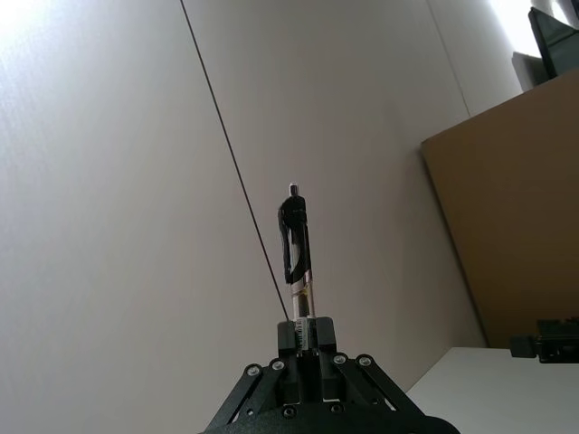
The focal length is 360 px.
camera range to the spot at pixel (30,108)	44.7 centimetres
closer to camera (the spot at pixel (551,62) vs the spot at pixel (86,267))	the spot at pixel (86,267)
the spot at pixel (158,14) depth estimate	59.0 centimetres
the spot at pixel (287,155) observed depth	69.3 centimetres
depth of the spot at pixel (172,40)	59.7 centimetres
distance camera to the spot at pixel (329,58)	83.8 centimetres
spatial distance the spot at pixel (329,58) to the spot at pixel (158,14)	40.0 centimetres
